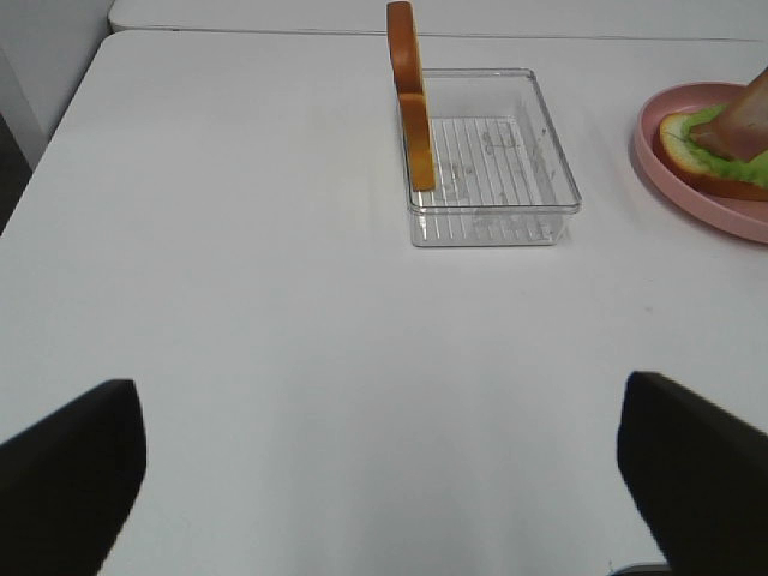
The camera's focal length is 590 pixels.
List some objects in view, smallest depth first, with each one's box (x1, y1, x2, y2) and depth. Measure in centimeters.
1. orange strip: [386, 1, 436, 191], 45.8 cm
2. pink plate: [634, 83, 768, 244], 47.4 cm
3. sandwich: [654, 68, 768, 200], 51.7 cm

